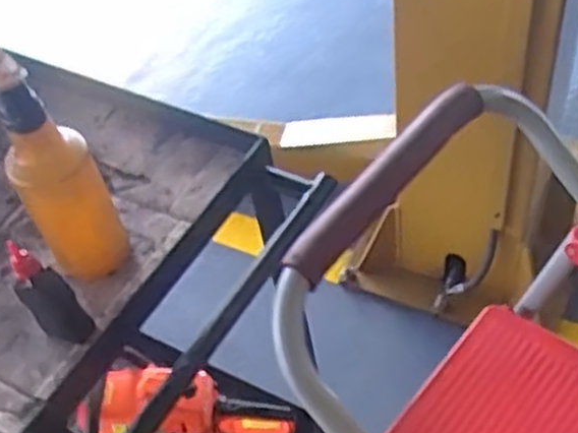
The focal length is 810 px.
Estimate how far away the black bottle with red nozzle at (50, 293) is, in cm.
83.0
